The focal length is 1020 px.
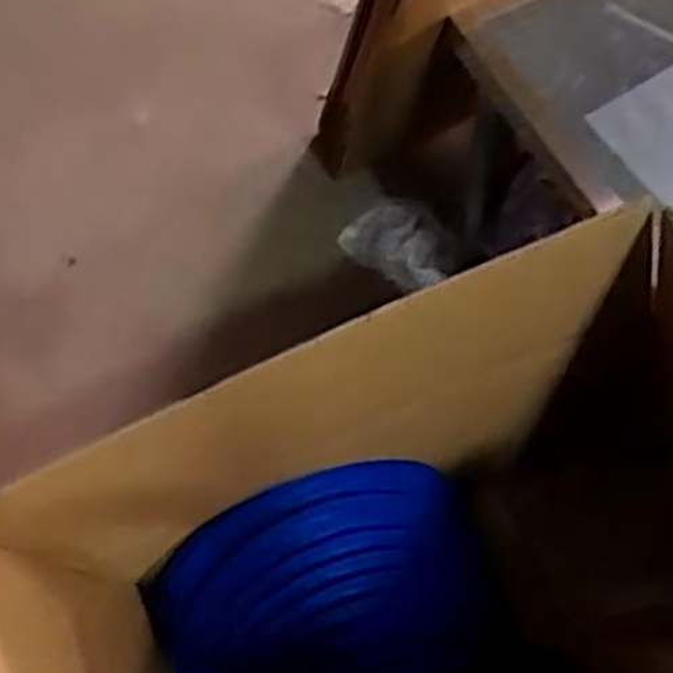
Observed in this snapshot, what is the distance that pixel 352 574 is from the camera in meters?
0.91

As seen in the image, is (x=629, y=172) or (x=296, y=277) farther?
(x=296, y=277)

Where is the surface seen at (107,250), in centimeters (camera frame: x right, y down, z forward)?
(-31.2, -11.6, 139.9)

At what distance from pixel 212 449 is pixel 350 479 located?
5.97 inches

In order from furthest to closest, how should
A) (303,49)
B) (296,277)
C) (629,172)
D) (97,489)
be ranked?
(303,49)
(296,277)
(629,172)
(97,489)

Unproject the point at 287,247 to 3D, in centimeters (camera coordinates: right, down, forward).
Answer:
(-6.6, -11.8, 137.8)

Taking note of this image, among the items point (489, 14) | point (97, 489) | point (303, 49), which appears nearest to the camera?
point (97, 489)

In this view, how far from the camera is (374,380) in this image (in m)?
0.79

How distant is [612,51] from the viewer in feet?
3.15

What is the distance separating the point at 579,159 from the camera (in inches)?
35.32

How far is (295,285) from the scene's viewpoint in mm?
1350

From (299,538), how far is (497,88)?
0.45 meters

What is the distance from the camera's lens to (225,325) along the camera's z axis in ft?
4.38

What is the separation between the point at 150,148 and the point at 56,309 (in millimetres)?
313

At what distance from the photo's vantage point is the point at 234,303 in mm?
1354

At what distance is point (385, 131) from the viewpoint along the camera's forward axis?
4.253 ft

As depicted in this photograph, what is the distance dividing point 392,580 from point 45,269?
0.75m

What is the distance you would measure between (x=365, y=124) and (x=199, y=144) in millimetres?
315

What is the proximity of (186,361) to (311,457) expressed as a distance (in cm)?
46.4

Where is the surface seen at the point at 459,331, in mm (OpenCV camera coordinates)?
(92, -4, 757)

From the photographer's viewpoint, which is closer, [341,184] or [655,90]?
[655,90]

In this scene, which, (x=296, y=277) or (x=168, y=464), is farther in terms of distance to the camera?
(x=296, y=277)

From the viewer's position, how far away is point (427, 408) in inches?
34.41
